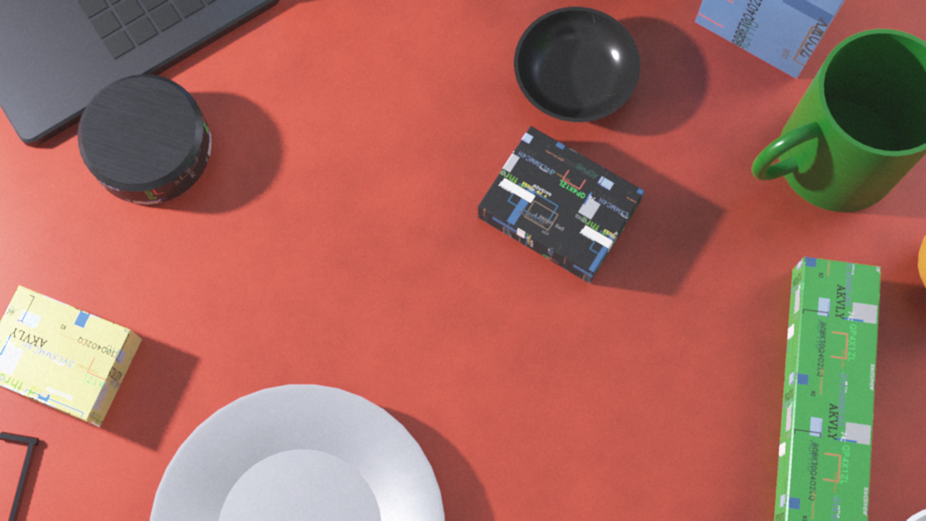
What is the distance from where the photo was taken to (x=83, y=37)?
0.88 m

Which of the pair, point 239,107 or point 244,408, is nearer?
point 244,408

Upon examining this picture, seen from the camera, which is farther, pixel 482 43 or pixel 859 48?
pixel 482 43

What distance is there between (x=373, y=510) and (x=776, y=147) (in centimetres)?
34.1

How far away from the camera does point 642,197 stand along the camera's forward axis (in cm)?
83.3

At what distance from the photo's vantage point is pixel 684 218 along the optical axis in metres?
0.84

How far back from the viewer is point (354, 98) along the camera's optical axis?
0.87 m

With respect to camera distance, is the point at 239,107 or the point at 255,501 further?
the point at 239,107

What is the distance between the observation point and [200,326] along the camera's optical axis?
0.83 metres

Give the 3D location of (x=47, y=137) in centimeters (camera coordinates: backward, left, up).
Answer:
(-86.2, 28.9, 8.5)

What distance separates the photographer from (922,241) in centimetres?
80.9

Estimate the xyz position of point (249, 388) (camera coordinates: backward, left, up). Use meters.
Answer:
(-0.816, 0.140, -0.084)

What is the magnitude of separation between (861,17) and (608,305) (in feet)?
0.93

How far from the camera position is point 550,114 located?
84.4 centimetres

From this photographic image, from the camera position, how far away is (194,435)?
0.79 m

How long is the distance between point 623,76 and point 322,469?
0.34 meters

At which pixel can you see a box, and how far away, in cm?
[560, 204], 82.1 cm

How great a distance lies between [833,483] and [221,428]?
0.39 meters
